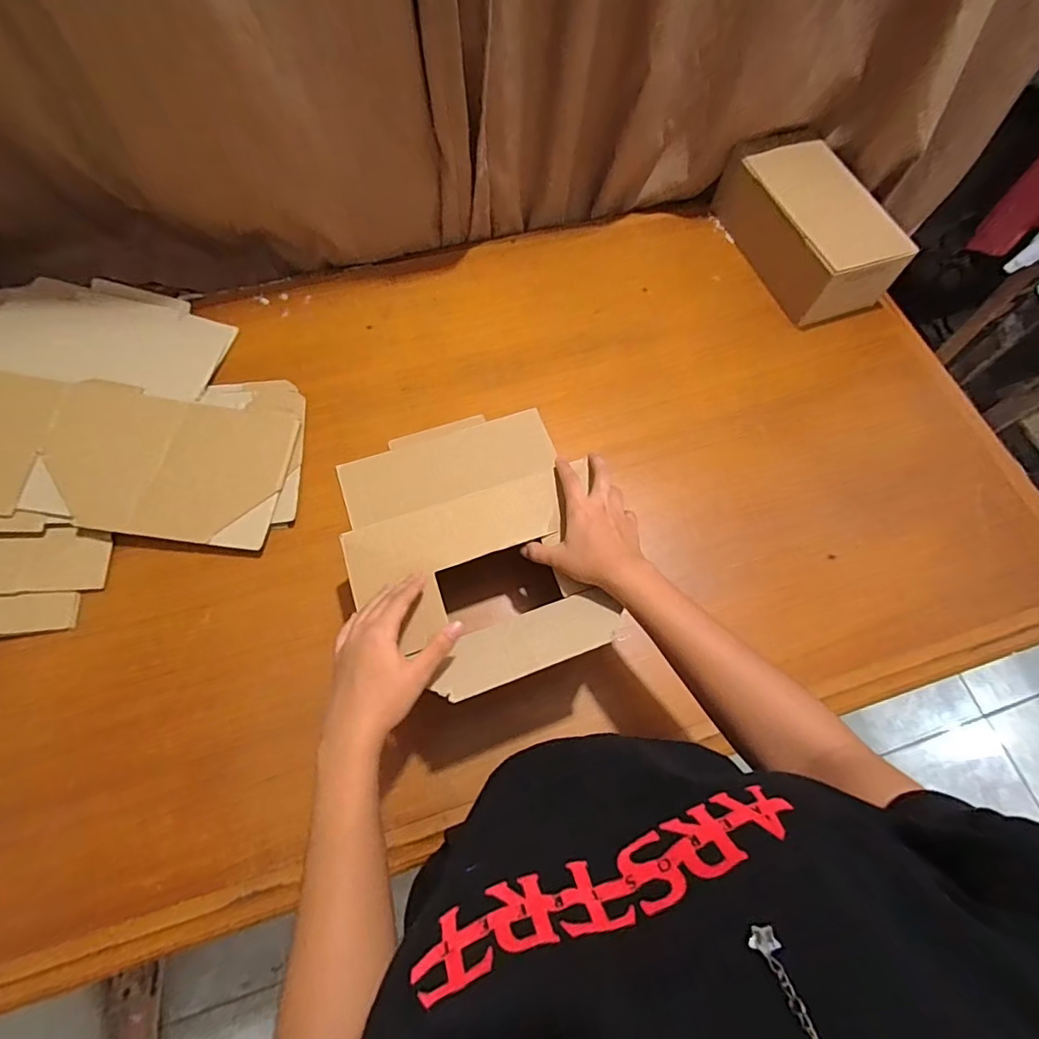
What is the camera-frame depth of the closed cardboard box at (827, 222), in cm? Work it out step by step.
Opposite edges: (735, 151), (874, 305)
Actual span across the view ≈ 30.9 cm
Span in the image = √((874 - 735)² + (305 - 151)²) = 207 px
Focal length ≈ 530 px
Depth = focal length · actual span / span in the image = 530 · 30.9 / 207 = 79.1 cm
